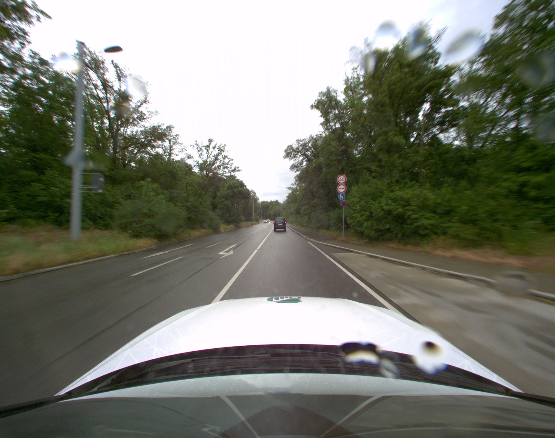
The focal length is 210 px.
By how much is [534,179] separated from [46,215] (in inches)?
1008

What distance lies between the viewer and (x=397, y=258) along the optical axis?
288 inches

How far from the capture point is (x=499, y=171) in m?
9.20

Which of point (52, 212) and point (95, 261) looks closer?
point (95, 261)

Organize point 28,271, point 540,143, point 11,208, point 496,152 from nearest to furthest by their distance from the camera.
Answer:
point 28,271 → point 540,143 → point 496,152 → point 11,208

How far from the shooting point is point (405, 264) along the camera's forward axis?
6785 mm

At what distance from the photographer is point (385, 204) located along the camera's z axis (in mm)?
10806

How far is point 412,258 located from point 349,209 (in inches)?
224

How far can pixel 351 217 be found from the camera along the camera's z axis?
41.9 feet

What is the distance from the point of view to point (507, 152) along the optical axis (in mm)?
8600

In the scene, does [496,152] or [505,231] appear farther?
[496,152]

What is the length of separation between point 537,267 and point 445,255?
2.31 metres

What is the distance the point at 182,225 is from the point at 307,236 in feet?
31.0

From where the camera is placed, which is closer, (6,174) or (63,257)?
(63,257)

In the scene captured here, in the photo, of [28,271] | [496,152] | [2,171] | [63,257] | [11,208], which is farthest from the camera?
[2,171]

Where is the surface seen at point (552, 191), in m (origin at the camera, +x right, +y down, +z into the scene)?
(9.15, -0.86, 7.02)

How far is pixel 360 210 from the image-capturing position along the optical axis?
1188 cm

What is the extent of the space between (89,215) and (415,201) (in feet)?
73.5

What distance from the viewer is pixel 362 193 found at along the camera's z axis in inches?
465

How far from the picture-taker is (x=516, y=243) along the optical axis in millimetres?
6574

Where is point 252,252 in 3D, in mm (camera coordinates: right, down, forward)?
(-1359, 1610, 9745)

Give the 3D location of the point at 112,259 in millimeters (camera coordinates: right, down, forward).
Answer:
(-7167, 1743, 8819)

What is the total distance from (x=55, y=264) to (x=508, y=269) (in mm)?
13638
